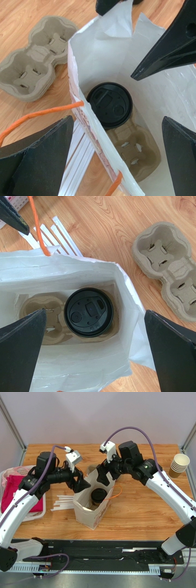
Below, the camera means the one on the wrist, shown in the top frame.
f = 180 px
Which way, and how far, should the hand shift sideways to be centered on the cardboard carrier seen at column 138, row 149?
0.046 meters right
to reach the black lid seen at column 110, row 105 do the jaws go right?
no
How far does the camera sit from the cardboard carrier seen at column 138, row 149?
0.405 meters
